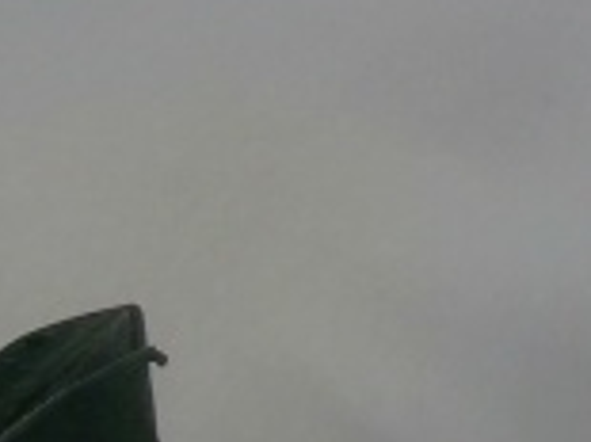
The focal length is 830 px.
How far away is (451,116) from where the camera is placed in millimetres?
229

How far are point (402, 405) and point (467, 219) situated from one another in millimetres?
54

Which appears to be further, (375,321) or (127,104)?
(127,104)

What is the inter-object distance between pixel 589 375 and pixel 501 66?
10.7 centimetres

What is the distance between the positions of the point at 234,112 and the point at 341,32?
0.145 ft

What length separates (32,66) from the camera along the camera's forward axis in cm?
30.4

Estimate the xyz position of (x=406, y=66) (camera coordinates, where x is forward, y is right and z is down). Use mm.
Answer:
(249, 34, -46)

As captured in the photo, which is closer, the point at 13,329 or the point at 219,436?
the point at 219,436

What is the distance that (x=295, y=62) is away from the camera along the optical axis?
26.6cm

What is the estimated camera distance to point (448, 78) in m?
0.241

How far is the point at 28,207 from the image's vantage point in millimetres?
254

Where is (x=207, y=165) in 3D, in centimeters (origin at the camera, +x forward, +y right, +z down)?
(24.4, -2.3, -1.5)

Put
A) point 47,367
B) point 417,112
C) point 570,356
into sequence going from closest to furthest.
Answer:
point 47,367
point 570,356
point 417,112

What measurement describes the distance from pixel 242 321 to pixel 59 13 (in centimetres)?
16.9

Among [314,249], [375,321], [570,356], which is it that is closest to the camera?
[570,356]

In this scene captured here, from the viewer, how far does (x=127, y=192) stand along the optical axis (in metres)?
0.246

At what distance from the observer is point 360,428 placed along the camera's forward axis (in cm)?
17.2

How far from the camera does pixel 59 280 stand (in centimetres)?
23.0

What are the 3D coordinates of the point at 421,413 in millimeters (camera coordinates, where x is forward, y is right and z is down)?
(170, 26, 40)

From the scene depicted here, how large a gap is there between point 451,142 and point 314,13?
83 millimetres

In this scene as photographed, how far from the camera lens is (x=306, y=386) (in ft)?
0.602

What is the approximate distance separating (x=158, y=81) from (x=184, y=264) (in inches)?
3.18

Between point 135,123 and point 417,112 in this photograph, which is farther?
point 135,123
